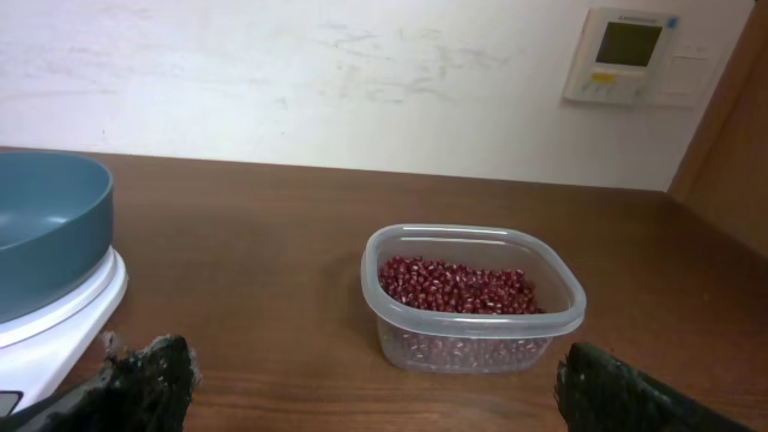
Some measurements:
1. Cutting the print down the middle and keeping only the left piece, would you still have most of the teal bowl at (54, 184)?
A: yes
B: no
A: yes
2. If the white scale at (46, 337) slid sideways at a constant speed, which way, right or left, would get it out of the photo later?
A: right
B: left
A: right
